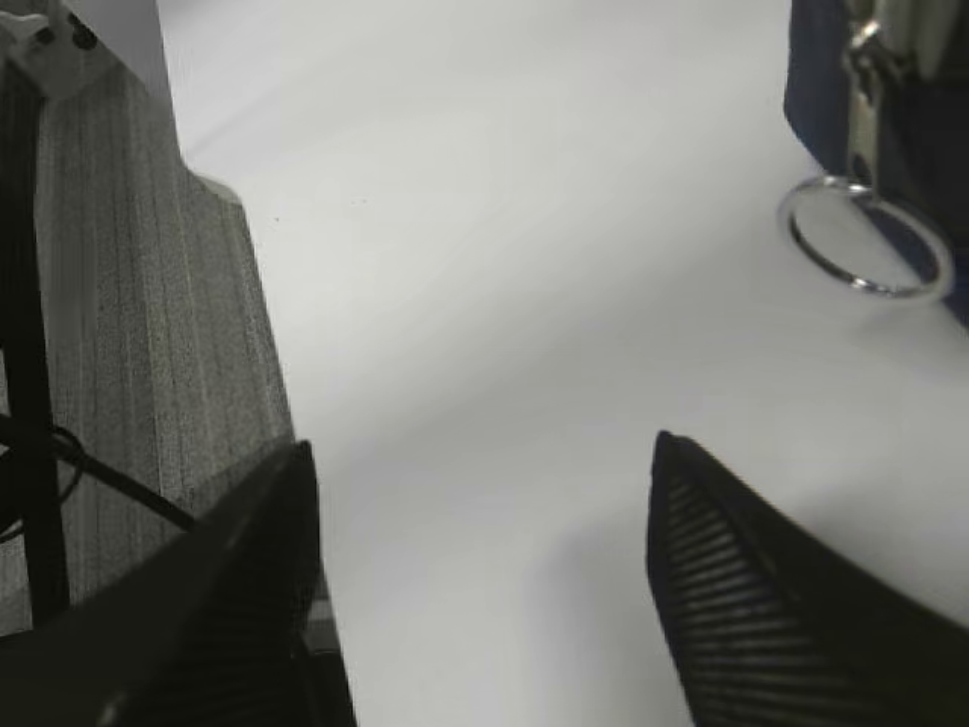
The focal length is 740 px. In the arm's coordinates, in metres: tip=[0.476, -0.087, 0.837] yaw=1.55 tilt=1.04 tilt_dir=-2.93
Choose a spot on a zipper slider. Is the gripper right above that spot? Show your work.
Zipper slider: pixel (865, 68)
Going straight down, the gripper lands at: (583, 592)
Gap right in the picture ≈ 0.070 m
Gap up in the picture ≈ 0.051 m
Picture right, in the arm's axes = (cos(yaw), sin(yaw)) = (cos(1.55), sin(1.55)) = (0.021, 1.000)
Picture up, in the arm's axes = (-sin(yaw), cos(yaw)) = (-1.000, 0.021)
Move = gap right × picture right + gap up × picture up = 0.070 × (0.021, 1.000) + 0.051 × (-1.000, 0.021) = (-0.050, 0.071) m
New position = tip + move = (0.476, -0.087) + (-0.050, 0.071) = (0.426, -0.016) m
Length of the move = √((-0.050)² + 0.071²) = 0.087 m
Lined up (within 0.02 m)? 0.087 ≥ 0.02, so no
